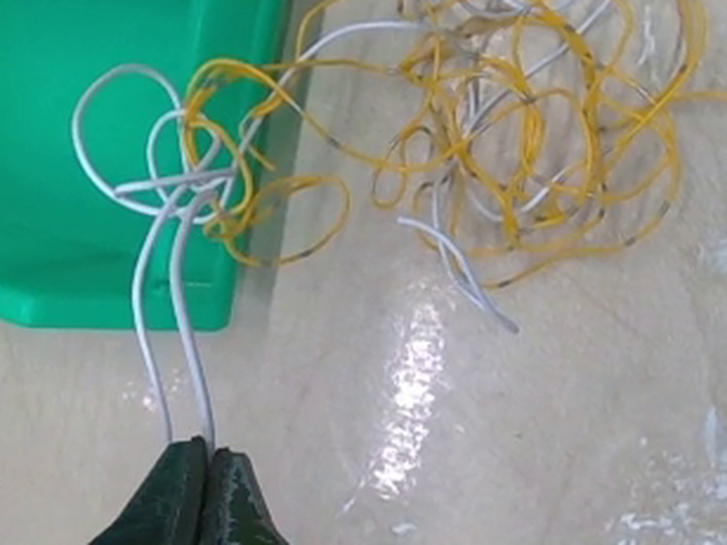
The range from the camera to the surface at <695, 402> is 11.1 in.
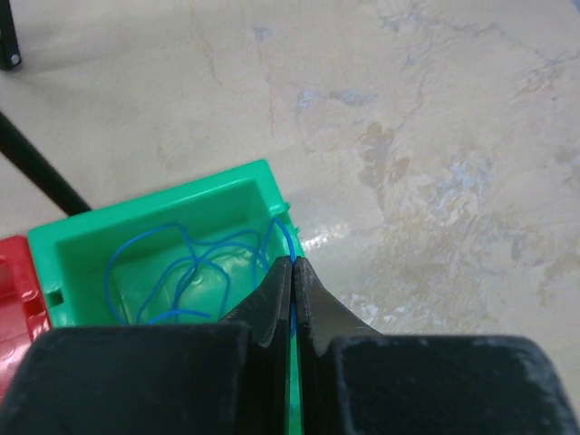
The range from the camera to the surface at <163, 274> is 9.5 in.
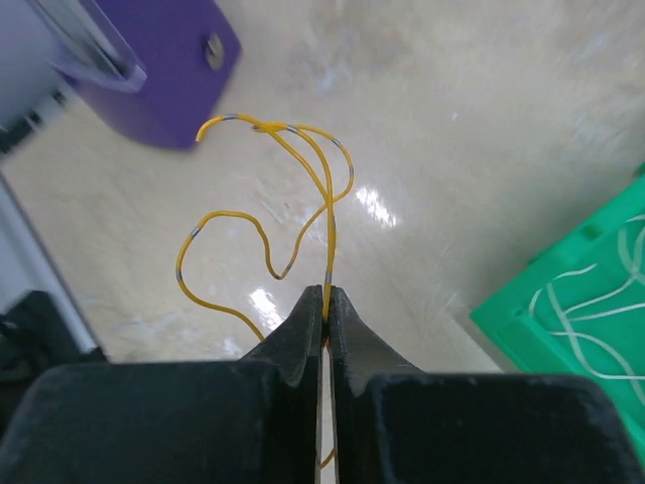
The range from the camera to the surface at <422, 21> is 11.5 in.
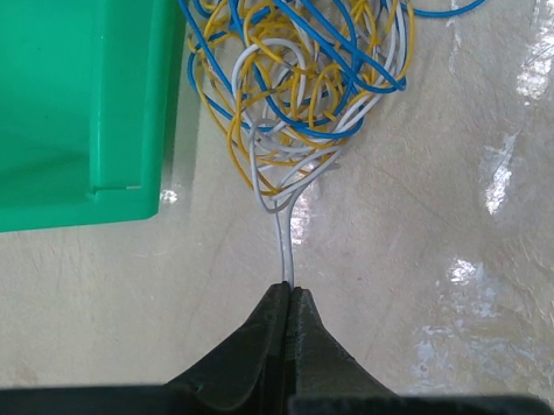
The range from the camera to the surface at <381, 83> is 6.8 in.
